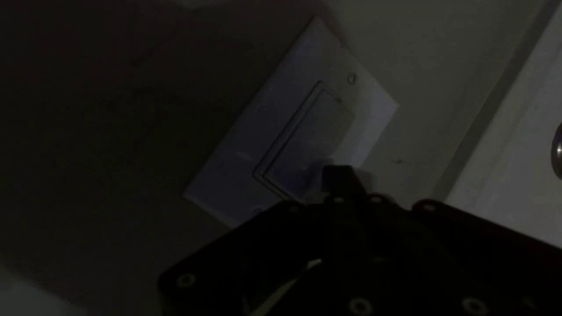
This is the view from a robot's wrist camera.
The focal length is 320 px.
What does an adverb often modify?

An adverb often modifies a verb, an adjective or another adverb.

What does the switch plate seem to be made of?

It seems to be made of plastic.

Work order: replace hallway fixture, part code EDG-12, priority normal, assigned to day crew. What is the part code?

EDG-12

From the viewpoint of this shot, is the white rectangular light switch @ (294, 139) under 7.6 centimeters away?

No

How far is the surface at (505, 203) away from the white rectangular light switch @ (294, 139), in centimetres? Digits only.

21.3

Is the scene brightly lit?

No, the scene is quite dark.

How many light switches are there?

Just one

